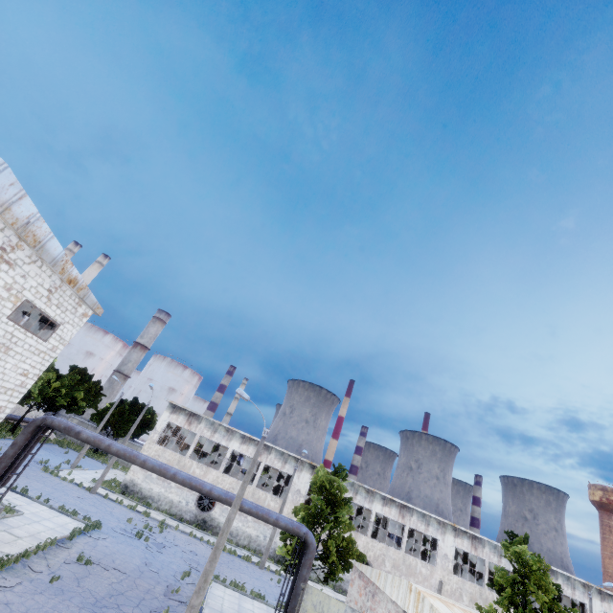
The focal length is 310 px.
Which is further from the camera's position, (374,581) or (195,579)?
(195,579)

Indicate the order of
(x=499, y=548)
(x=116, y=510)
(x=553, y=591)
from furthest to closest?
(x=499, y=548) > (x=116, y=510) > (x=553, y=591)

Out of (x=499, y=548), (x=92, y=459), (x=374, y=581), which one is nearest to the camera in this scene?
(x=374, y=581)

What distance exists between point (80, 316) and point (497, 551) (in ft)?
158

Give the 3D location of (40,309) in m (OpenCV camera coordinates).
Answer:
(-12.36, 0.16, 14.26)

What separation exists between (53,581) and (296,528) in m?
11.1

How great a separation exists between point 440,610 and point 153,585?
15.9 meters

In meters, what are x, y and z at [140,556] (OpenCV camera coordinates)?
(-10.56, 15.92, 19.48)

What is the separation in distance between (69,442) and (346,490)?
47.6 meters

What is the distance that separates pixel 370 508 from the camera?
35312 mm

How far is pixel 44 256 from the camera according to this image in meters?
13.0

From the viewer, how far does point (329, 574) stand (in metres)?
18.0

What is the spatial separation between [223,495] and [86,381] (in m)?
39.1

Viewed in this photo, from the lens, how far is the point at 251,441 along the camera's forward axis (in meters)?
36.3

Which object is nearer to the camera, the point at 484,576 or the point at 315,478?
the point at 315,478

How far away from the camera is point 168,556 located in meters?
21.5

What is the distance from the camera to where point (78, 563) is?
1559 cm

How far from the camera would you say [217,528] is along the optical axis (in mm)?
32062

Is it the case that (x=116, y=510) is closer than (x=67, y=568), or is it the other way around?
(x=67, y=568)

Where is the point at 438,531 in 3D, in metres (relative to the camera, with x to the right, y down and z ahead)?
(15.23, 25.97, 35.44)

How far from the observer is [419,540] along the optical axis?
54.9m

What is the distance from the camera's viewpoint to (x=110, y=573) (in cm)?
1606

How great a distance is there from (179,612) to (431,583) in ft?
99.8
